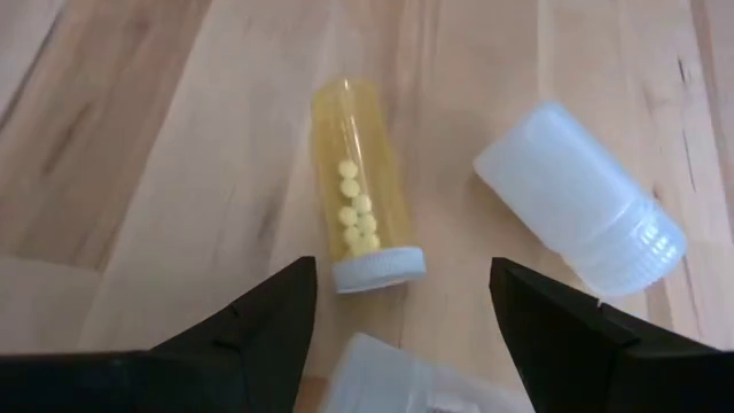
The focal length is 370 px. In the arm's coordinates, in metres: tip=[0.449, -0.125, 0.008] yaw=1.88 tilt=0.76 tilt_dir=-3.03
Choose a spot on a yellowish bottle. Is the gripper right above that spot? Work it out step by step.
Yellowish bottle: pixel (358, 196)
Spot straight below the gripper: (408, 269)
Error right in the picture: about -0.017 m
Error up in the picture: about 0.020 m
Picture right, in the arm's axes = (cos(yaw), sin(yaw)) = (cos(1.88), sin(1.88)) = (-0.304, 0.953)
Picture up, in the arm's axes = (-sin(yaw), cos(yaw)) = (-0.953, -0.304)
Move = error right * picture right + error up * picture up = -0.017 * (-0.304, 0.953) + 0.020 * (-0.953, -0.304) = (-0.014, -0.022) m
Goal = tip + move = (0.449, -0.125) + (-0.014, -0.022) = (0.435, -0.147) m
Distance to move = sqrt((-0.014)^2 + (-0.022)^2) = 0.026 m
Lined up (within 0.02 m)? 0.026 >= 0.02, so no
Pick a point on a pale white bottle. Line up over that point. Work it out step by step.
Pale white bottle: pixel (579, 197)
Spot straight below the gripper: (408, 269)
Error right in the picture: about 0.046 m
Error up in the picture: about 0.018 m
Picture right, in the arm's axes = (cos(yaw), sin(yaw)) = (cos(1.88), sin(1.88)) = (-0.304, 0.953)
Picture up, in the arm's axes = (-sin(yaw), cos(yaw)) = (-0.953, -0.304)
Move = error right * picture right + error up * picture up = 0.046 * (-0.304, 0.953) + 0.018 * (-0.953, -0.304) = (-0.031, 0.038) m
Goal = tip + move = (0.449, -0.125) + (-0.031, 0.038) = (0.418, -0.087) m
Distance to move = sqrt((-0.031)^2 + 0.038^2) = 0.049 m
Lined up before the move (within 0.02 m)? 0.049 >= 0.02, so no
